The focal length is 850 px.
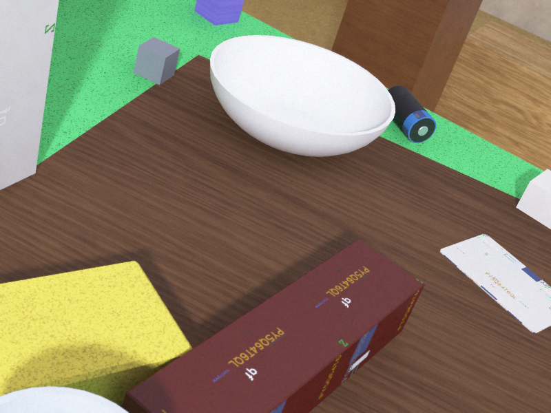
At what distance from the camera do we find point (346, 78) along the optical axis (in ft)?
2.271

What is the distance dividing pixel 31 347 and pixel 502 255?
352 millimetres

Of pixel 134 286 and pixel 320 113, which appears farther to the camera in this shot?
pixel 320 113

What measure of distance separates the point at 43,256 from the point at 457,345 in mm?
247

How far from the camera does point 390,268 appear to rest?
19.03 inches

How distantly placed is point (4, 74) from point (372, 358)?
0.837 ft

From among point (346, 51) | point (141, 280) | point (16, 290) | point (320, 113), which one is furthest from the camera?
point (346, 51)

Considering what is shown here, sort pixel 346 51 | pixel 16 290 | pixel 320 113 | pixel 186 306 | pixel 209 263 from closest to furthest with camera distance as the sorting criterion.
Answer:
pixel 16 290
pixel 186 306
pixel 209 263
pixel 320 113
pixel 346 51

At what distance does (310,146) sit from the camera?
23.29 inches

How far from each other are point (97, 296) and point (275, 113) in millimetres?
298

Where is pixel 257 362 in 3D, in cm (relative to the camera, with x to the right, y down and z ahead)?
(-0.9, 7.3, 39.5)

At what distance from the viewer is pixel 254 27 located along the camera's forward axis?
802mm

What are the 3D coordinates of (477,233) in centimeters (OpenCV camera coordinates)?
(14.7, 1.9, 61.5)

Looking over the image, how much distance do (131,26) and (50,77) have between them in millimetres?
128

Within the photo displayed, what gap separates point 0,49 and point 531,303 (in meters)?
0.365

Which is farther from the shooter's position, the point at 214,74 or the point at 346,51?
the point at 346,51

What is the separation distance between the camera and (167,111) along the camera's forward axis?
0.633m

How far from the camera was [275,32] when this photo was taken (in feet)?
2.644

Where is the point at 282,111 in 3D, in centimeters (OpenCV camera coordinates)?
(0.6, -7.6, 67.4)

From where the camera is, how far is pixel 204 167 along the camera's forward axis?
586 mm

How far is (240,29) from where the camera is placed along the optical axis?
0.789 meters

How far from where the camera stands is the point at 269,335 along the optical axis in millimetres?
412
